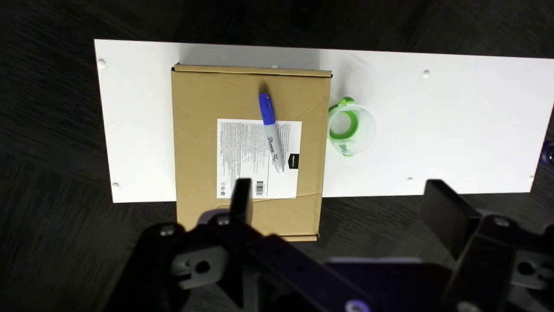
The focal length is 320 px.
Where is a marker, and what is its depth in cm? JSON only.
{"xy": [266, 106], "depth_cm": 49.7}
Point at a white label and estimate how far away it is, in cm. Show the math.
Position in the image: (243, 146)
Edges: (257, 197), (259, 120)
Size in the image = √((259 - 257)² + (197 - 120)²) = 77 px
Actual size ≈ 13.5 cm
Distance = focal length × actual size / size in the image = 320 × 13.5 / 77 = 56.1 cm
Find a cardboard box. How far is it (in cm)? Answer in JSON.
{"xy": [216, 91], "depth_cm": 49.7}
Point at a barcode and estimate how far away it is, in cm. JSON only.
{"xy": [260, 182], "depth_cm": 55.0}
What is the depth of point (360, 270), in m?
0.093
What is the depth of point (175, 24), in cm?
109.6
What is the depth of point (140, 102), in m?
0.566
